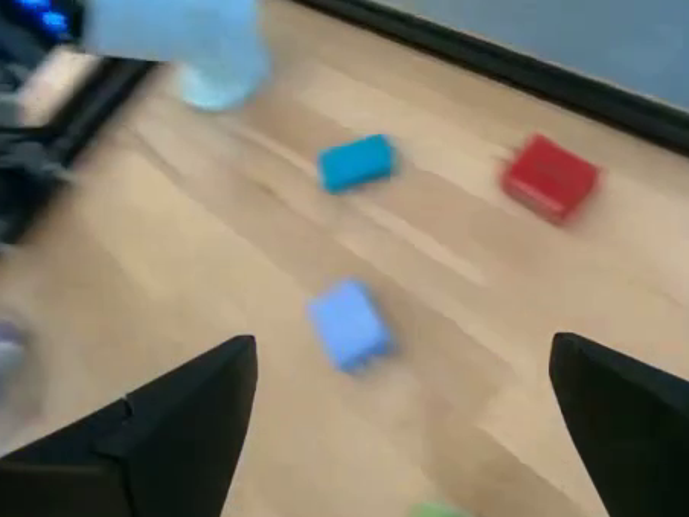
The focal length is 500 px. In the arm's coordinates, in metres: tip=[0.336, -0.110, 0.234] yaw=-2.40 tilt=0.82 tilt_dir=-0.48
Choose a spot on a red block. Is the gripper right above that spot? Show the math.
Red block: pixel (551, 177)
Spot straight below the gripper: (510, 436)
Gap right in the image ≈ 0.049 m
Gap up in the image ≈ 0.172 m
Image right, in the arm's axes = (cos(yaw), sin(yaw)) = (cos(-2.40), sin(-2.40)) = (-0.737, -0.675)
Image up, in the arm's axes = (-sin(yaw), cos(yaw)) = (0.675, -0.737)
Move = gap right * image right + gap up * image up = 0.049 * (-0.737, -0.675) + 0.172 * (0.675, -0.737) = (0.080, -0.160) m
Target = tip + move = (0.336, -0.110) + (0.080, -0.160) = (0.416, -0.270) m
Length of the move = sqrt(0.080^2 + (-0.160)^2) = 0.179 m
Lined up (within 0.02 m)? 0.179 >= 0.02, so no
